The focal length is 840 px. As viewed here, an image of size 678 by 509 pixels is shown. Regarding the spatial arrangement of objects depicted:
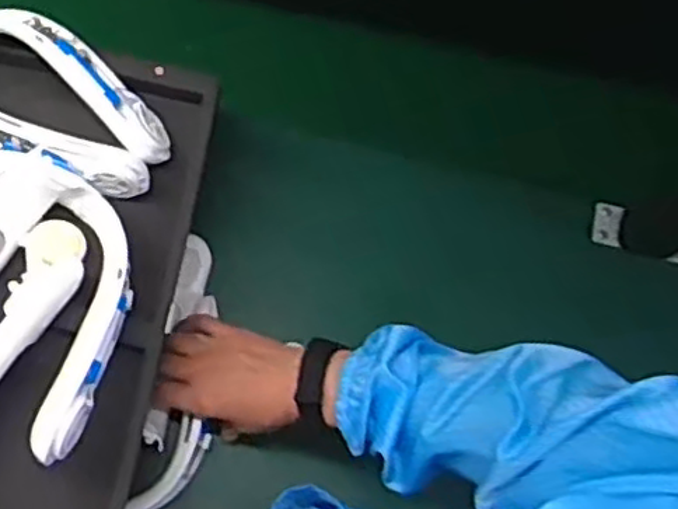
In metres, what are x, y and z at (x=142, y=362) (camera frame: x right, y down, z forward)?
(-0.149, 0.082, 0.631)

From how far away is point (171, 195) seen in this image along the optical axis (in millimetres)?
659

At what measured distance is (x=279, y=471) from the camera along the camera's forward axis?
79.7cm

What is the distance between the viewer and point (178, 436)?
0.719 meters

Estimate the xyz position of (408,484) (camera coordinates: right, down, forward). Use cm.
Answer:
(4.4, 15.6, 61.4)

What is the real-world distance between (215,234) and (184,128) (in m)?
0.488

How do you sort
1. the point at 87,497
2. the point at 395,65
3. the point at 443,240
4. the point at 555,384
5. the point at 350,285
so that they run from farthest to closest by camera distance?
the point at 350,285, the point at 443,240, the point at 395,65, the point at 87,497, the point at 555,384

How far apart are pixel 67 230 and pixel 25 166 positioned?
61 mm

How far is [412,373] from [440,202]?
0.396m

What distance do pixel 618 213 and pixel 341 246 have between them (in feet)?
1.088

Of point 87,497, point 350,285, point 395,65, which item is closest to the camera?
point 87,497

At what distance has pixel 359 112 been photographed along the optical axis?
0.962 metres

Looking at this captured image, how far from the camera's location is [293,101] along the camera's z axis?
1011 mm

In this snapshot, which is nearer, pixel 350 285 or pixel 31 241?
pixel 31 241

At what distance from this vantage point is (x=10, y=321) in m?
0.585

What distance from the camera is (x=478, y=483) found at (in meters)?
0.585

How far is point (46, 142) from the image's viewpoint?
0.628 metres

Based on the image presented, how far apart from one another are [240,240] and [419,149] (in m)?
0.318

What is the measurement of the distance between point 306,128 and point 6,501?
0.571 metres

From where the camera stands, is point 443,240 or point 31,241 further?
point 443,240

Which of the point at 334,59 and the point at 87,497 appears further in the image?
the point at 334,59

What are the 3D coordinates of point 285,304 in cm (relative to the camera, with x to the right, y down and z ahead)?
(-7.5, 6.7, 114.4)

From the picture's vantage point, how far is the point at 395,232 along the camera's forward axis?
3.350 ft
